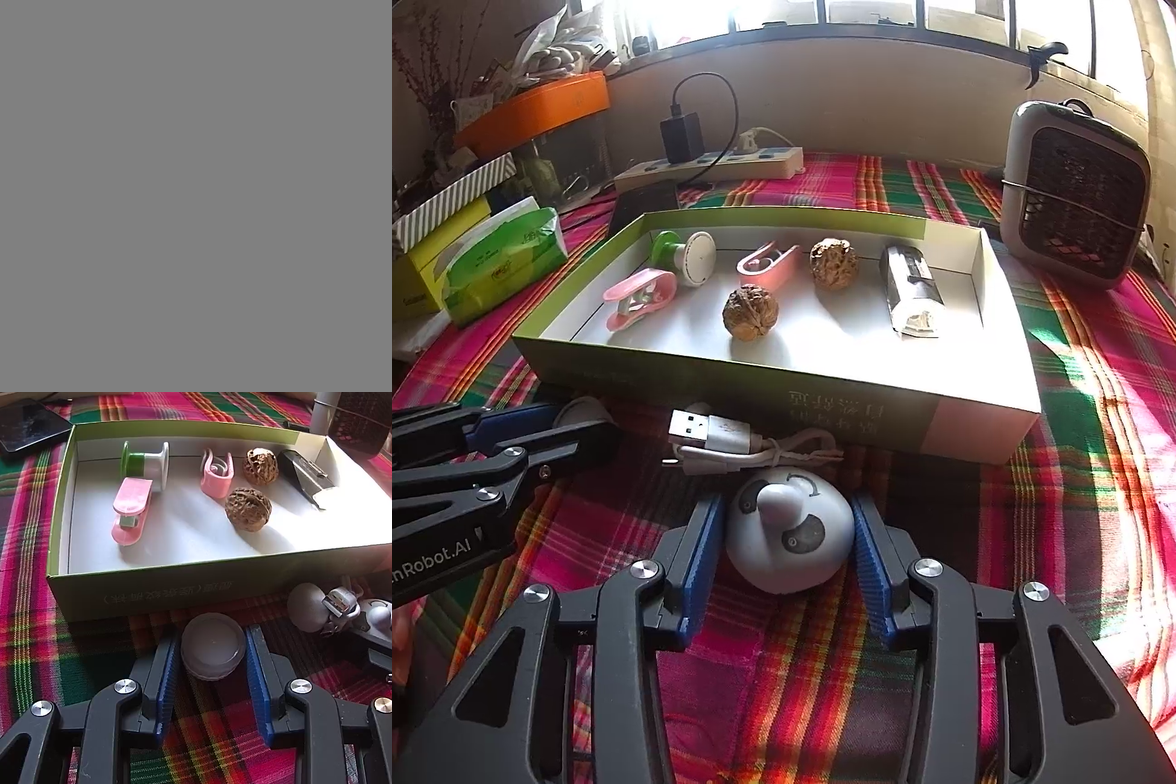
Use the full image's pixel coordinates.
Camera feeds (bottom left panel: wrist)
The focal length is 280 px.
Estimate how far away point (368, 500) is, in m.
0.218
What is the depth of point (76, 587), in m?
0.103
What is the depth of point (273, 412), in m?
0.386
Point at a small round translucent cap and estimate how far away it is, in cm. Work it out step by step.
Location: (213, 646)
Endpoints: (213, 612), (213, 681)
Size in the image = 681 − 612 = 69 px
Physical size ≈ 3.0 cm
Depth = focal length × physical size ÷ size in the image = 280 × 3.0 ÷ 69 = 12.2 cm
